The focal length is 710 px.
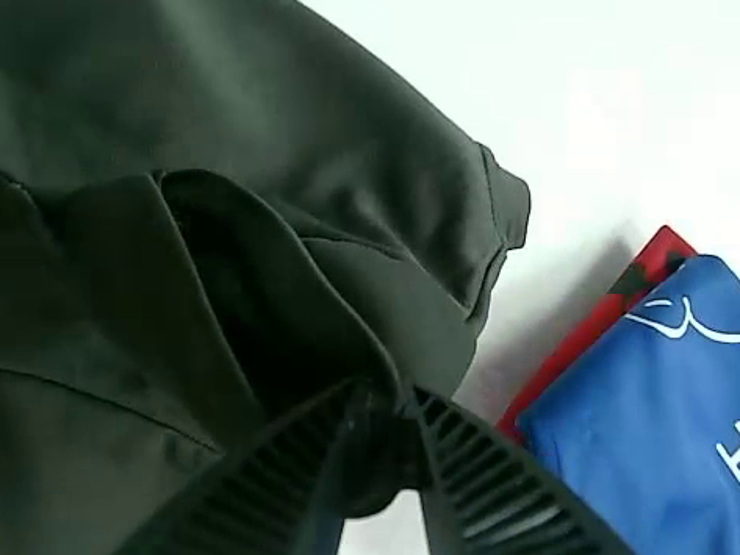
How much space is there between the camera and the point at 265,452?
10.9 cm

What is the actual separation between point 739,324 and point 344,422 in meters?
0.211

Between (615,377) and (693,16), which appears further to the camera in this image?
(693,16)

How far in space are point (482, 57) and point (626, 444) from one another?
172 millimetres

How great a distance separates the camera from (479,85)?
11.85 inches

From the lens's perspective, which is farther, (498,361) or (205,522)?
(498,361)

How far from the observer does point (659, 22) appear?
34.7 cm

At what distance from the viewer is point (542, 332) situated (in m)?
0.291

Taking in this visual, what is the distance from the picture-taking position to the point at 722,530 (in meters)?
0.239

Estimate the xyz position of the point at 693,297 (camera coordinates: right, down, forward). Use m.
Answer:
(0.123, 0.008, 0.263)

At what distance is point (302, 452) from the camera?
0.109m

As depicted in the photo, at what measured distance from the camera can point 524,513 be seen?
0.093 meters

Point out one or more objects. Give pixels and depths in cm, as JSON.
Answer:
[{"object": "red cloth", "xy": [606, 319], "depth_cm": 27.1}]

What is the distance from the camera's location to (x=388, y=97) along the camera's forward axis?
0.235 m

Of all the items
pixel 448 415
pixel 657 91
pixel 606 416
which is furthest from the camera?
pixel 657 91

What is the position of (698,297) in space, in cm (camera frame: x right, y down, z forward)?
(12.5, 0.8, 26.4)

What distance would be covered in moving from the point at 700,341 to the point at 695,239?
3.55 inches

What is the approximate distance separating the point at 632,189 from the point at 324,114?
6.39 inches
